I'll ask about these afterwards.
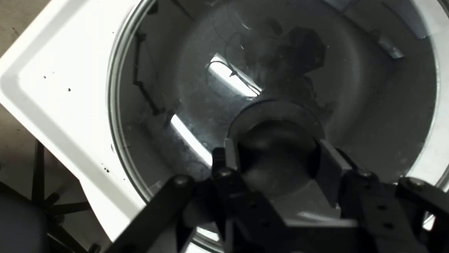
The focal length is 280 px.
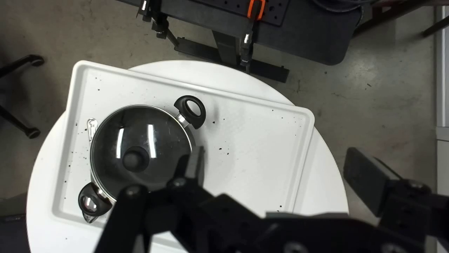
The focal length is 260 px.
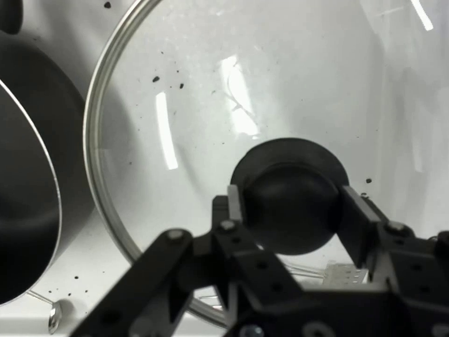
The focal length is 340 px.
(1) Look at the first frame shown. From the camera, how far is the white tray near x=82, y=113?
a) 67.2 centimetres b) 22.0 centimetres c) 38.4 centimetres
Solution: c
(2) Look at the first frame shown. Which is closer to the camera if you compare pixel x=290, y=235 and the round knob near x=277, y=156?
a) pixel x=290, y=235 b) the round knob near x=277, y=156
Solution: a
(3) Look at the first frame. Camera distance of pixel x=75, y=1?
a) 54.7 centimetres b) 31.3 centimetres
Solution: b
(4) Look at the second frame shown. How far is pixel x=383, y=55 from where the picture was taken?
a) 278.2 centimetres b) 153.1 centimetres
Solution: b
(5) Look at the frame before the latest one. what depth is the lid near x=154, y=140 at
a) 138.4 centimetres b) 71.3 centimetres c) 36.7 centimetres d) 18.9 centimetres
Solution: b
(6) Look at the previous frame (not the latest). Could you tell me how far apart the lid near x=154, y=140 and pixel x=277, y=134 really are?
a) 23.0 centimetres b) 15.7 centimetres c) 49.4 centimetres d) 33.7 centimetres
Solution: d
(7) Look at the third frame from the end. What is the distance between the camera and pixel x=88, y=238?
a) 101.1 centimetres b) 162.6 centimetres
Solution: b
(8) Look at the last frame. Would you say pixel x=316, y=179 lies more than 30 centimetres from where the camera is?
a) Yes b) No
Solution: b
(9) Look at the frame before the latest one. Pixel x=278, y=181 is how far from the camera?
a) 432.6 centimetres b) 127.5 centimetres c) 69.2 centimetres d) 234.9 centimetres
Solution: c
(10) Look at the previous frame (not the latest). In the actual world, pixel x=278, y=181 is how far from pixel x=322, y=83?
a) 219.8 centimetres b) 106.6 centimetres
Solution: b
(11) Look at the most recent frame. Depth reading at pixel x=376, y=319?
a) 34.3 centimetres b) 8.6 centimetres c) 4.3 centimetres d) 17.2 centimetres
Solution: b
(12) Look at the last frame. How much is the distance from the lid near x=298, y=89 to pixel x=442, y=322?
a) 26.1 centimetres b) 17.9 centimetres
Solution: a
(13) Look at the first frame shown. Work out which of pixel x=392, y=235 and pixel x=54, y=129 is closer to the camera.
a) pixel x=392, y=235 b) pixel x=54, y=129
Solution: a
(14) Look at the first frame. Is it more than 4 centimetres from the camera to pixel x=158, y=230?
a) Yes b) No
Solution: a
